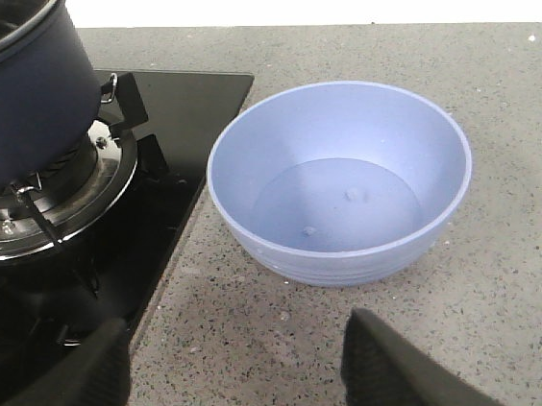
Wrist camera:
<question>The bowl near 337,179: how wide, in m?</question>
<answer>0.143 metres</answer>
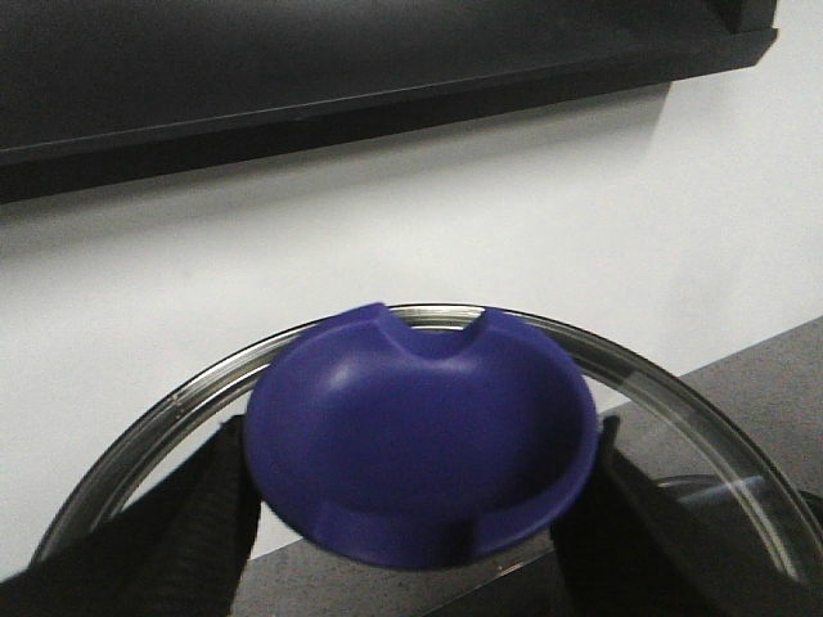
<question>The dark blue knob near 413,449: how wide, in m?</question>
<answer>0.053 metres</answer>
